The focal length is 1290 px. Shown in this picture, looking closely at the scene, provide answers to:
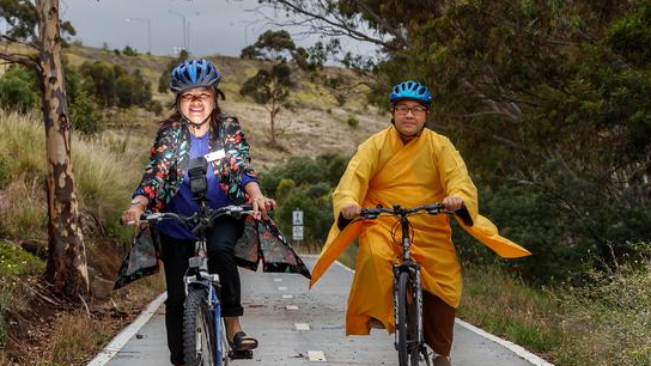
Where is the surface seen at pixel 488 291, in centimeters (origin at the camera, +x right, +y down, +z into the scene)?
(234, 155, 1854)

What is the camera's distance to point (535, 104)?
79.9 feet

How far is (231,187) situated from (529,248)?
17.5 metres

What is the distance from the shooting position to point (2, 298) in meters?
11.0

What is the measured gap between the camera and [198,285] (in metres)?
6.71

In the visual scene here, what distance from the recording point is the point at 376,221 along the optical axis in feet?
28.3

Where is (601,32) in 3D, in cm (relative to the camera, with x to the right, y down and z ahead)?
(463, -252, 2176)

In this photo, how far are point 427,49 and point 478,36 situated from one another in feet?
5.19

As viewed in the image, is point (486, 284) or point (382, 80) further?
point (382, 80)

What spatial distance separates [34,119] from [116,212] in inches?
109

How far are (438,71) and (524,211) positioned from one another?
3.19 m

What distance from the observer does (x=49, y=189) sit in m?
14.4

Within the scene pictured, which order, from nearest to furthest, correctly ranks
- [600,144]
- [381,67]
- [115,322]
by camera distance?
[115,322], [600,144], [381,67]

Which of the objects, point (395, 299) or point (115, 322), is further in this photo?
point (115, 322)

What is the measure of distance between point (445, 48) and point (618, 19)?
609cm

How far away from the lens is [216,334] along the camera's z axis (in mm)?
6728

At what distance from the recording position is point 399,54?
91.8 feet

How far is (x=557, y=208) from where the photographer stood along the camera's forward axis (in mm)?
24452

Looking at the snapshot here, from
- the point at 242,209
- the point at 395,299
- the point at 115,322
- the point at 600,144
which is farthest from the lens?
the point at 600,144

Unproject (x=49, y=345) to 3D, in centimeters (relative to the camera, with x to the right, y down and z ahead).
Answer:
(-239, 140, 1113)

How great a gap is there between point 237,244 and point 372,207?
1420 millimetres

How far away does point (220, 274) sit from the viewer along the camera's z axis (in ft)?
23.4

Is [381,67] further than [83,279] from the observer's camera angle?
Yes
